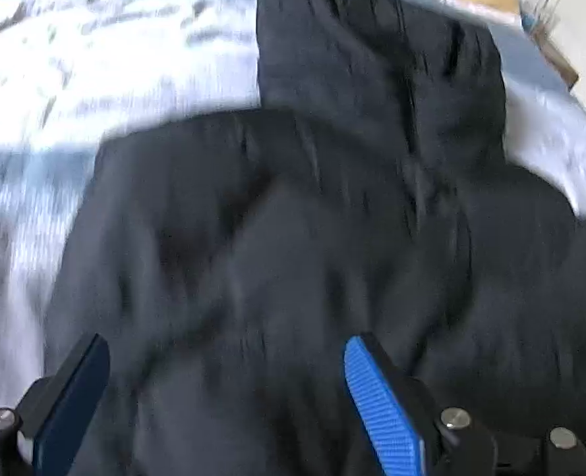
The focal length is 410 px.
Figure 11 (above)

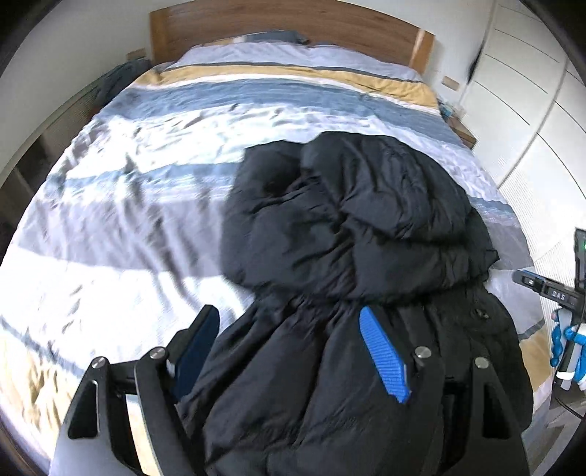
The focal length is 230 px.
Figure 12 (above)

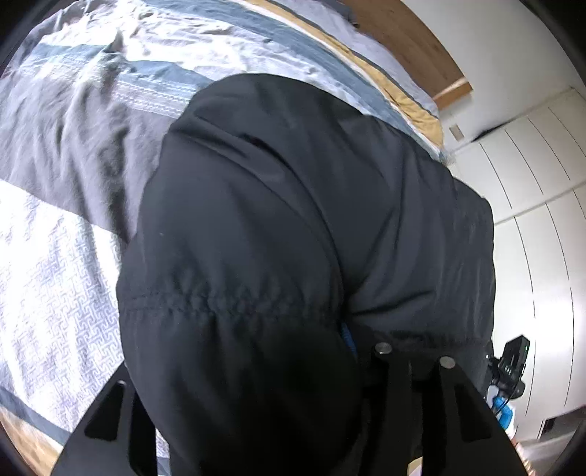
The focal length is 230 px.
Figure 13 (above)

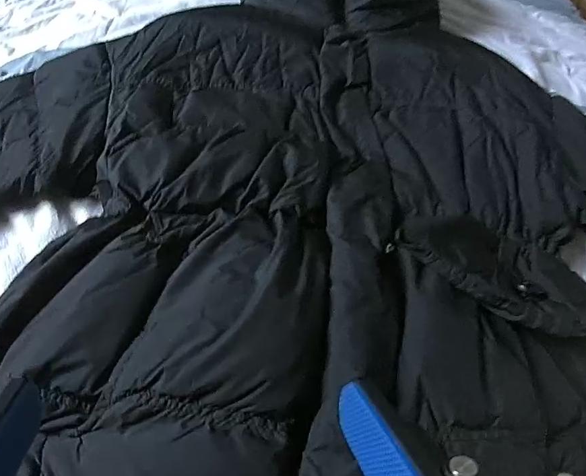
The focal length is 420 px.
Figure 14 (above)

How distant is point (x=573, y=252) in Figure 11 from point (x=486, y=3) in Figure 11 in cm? 91.8 cm
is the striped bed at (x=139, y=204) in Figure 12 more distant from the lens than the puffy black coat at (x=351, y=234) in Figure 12 Yep
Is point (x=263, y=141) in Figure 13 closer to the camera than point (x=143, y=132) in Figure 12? Yep
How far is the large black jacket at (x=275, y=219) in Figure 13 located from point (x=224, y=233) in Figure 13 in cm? 1.9 cm
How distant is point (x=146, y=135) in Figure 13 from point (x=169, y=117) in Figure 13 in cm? 3.7 cm
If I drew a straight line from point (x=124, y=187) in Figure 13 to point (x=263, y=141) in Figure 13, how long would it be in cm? 14.4 cm
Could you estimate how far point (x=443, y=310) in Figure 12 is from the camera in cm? 25.7 cm
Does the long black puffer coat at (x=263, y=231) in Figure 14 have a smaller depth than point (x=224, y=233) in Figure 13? Nope
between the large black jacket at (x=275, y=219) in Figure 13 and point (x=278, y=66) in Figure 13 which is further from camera Point (x=278, y=66) in Figure 13
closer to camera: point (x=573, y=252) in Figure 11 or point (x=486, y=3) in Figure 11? Point (x=573, y=252) in Figure 11
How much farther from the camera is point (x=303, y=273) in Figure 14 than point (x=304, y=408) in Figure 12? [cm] 9.3 cm
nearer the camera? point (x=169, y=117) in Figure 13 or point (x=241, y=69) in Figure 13 Point (x=169, y=117) in Figure 13
